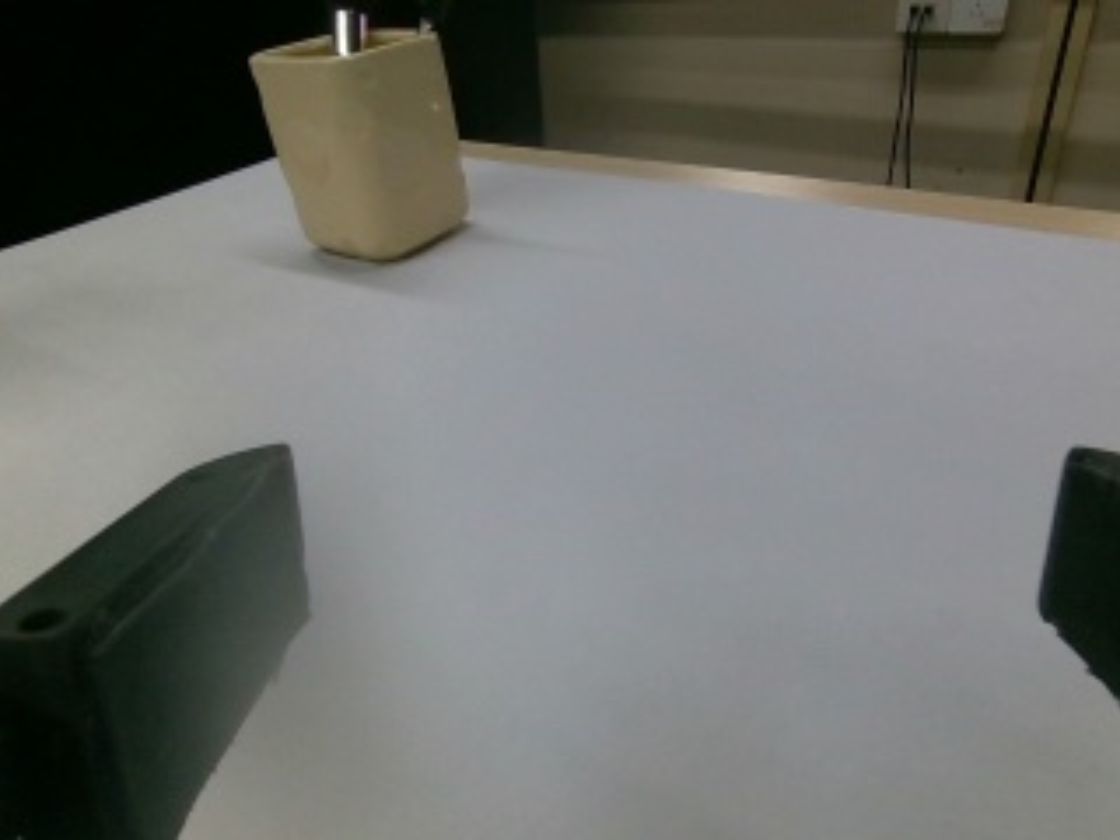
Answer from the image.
Width-wise, the holder comes in at 3.8 inches.
Seen from the camera, the holder lies at a depth of 15.3 inches.
